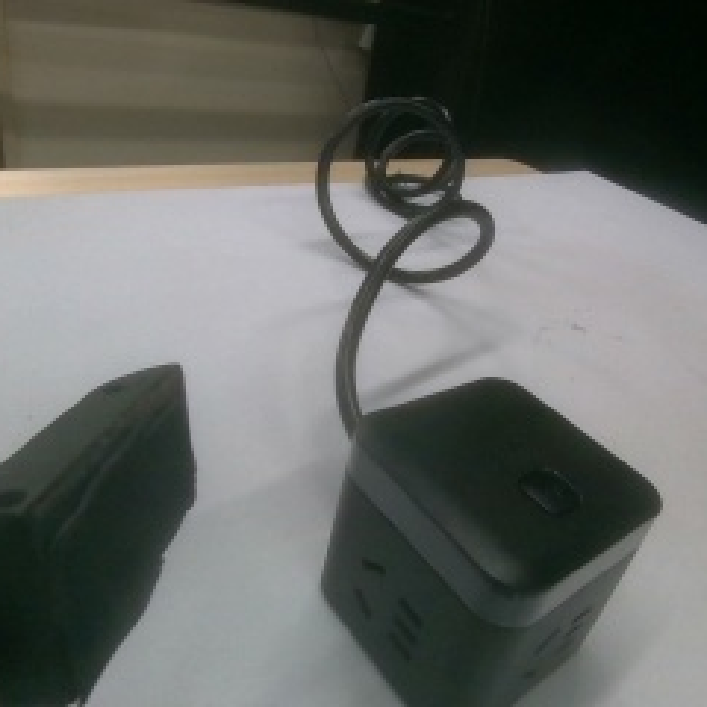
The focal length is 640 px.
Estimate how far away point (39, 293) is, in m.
0.27
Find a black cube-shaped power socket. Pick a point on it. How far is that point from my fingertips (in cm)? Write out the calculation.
Where the fingertips would meet: pixel (452, 396), depth ≈ 11.4 cm
Black cube-shaped power socket: pixel (496, 514), depth ≈ 13.5 cm
Ahead = object depth − fingertip depth = 13.5 − 11.4 = 2.1 cm
Right of the fingertips ≈ 1.1 cm
Down from the fingertips ≈ 2.6 cm
Total distance = √(ahead² + right² + down²) = √(2.1² + 1.1² + 2.6²) = 3.5 cm
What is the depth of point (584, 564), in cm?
13.1
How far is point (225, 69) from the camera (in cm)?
152.5
